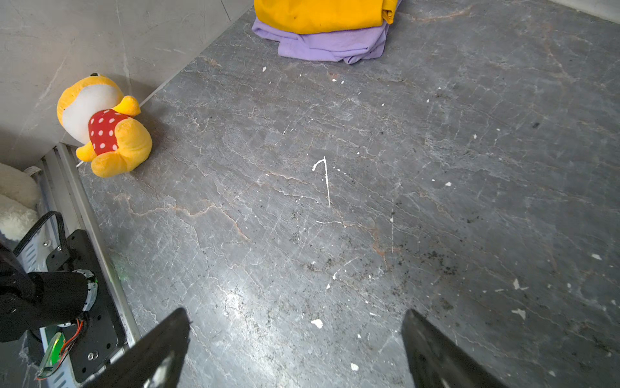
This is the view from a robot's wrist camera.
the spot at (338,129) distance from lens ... 31.4 centimeters.
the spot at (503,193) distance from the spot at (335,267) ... 20.4 centimeters.
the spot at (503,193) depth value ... 24.4 centimeters.
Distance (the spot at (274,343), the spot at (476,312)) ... 21.4 centimeters.
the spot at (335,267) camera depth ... 25.8 centimeters.
